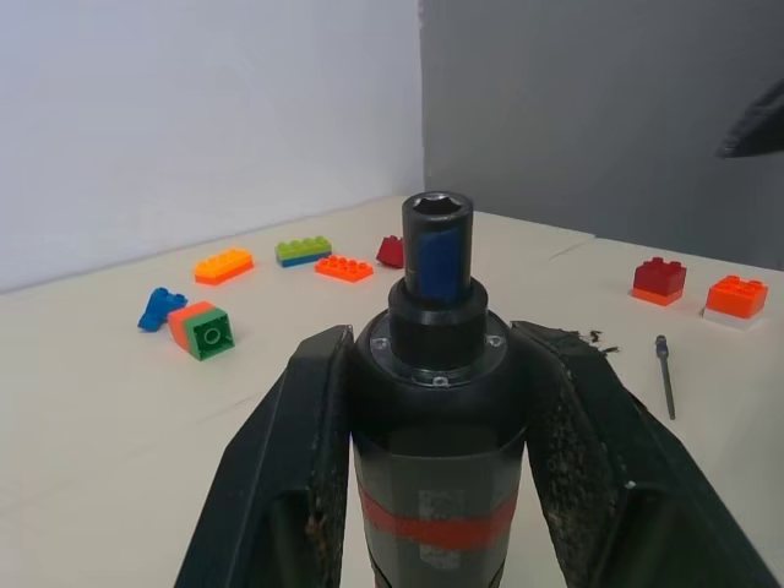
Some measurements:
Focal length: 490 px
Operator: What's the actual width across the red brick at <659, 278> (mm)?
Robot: Roughly 41 millimetres.
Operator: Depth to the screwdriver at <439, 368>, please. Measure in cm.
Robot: About 8.0 centimetres.
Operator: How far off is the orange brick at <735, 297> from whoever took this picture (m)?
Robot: Depth: 0.374 metres.
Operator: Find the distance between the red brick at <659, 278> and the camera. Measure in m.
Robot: It's 0.417 metres away.
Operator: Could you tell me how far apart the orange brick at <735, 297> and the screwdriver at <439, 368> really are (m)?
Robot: Roughly 0.393 metres.
